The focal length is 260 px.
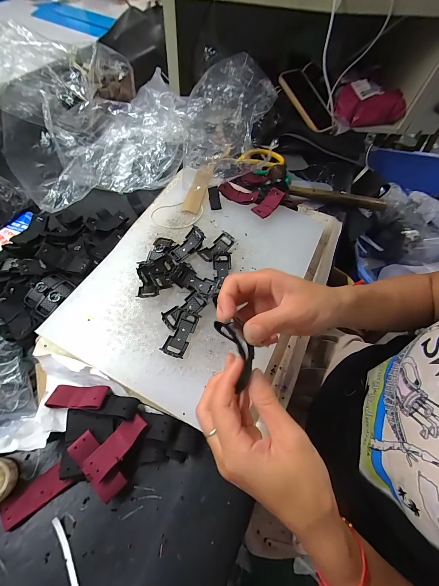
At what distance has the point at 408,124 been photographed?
0.650 m

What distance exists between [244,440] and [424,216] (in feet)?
2.700

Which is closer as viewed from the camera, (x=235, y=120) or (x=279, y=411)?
(x=279, y=411)

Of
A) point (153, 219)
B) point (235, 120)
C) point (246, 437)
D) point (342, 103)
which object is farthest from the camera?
point (342, 103)

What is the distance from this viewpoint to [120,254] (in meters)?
0.371

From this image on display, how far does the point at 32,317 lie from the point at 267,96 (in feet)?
1.886

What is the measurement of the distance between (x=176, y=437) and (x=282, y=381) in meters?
0.136

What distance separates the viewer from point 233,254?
1.267 ft

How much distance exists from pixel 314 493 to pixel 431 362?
0.161 m

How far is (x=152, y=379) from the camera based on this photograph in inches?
11.39

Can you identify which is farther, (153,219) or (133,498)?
(153,219)

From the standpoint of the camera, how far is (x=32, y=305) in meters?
0.342

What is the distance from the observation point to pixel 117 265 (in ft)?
1.186

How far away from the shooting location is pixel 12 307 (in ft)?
1.101

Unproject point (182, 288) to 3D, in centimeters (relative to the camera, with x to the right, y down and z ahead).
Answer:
(-4.8, -0.5, 34.8)

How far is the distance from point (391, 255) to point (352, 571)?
0.763 m

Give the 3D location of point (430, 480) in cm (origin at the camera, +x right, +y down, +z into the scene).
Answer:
(15.3, 13.6, 19.1)

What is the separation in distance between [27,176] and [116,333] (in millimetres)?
374

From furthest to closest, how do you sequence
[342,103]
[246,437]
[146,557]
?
1. [342,103]
2. [146,557]
3. [246,437]

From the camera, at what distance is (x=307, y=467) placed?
0.579 ft

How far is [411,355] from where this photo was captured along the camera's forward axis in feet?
0.853

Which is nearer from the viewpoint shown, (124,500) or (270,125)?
(124,500)

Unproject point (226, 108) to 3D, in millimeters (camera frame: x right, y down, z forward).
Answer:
(15, -391, 556)
